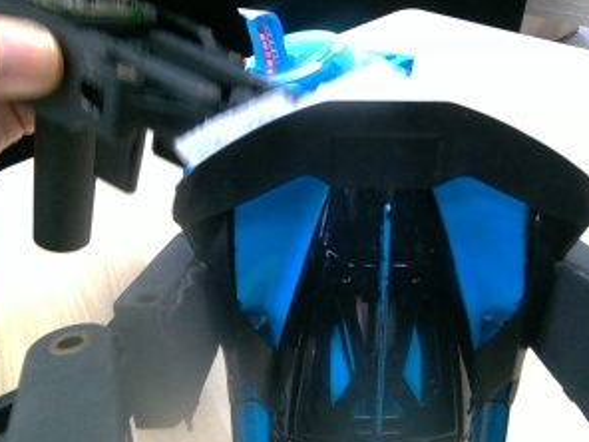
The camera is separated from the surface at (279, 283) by 7.3 centimeters.
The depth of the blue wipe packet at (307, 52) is 36.2 centimeters.
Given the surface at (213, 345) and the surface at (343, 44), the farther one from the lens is the surface at (343, 44).
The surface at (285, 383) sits 7.8 centimeters from the camera.
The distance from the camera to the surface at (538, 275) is 7.0 centimeters.
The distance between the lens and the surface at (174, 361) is 6.6 centimeters.
